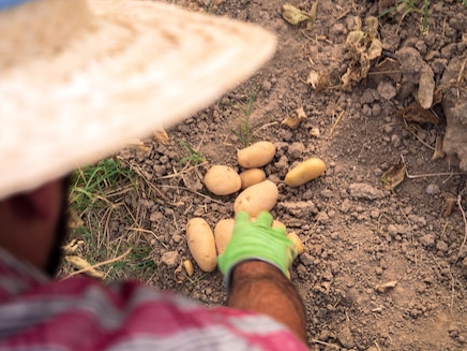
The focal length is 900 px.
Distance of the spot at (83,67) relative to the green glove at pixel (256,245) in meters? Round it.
0.5 m
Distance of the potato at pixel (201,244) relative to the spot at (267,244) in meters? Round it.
0.1 m
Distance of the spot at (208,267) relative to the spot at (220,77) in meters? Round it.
0.5 m
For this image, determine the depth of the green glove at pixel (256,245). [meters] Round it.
1.2 m
